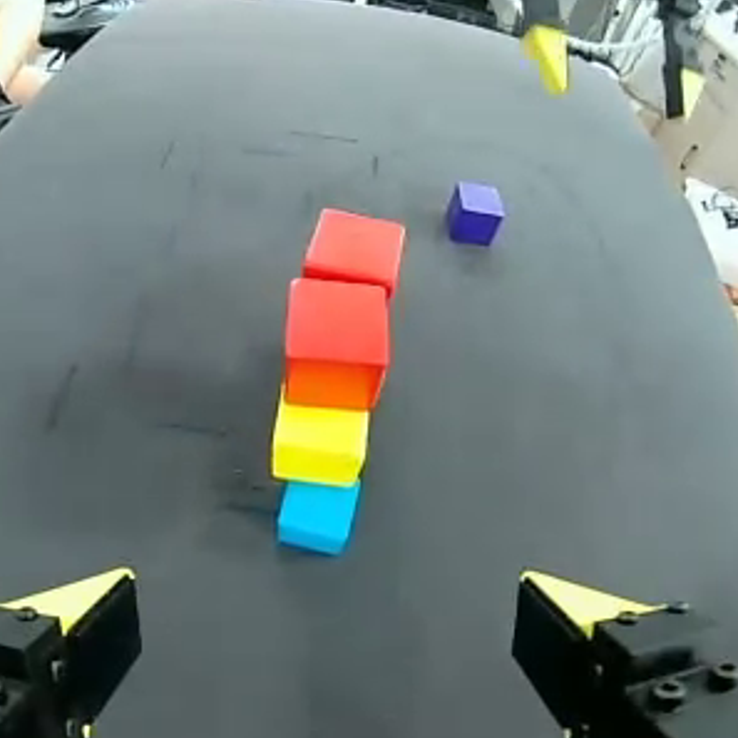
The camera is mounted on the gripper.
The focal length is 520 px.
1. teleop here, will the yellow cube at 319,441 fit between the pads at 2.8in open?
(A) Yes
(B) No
A
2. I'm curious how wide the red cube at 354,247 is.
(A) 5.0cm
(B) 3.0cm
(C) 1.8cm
B
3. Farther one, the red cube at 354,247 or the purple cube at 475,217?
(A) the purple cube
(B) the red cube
A
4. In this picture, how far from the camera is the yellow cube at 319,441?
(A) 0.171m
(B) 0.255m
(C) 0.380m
A
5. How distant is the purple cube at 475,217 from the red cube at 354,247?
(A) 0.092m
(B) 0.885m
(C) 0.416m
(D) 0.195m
D
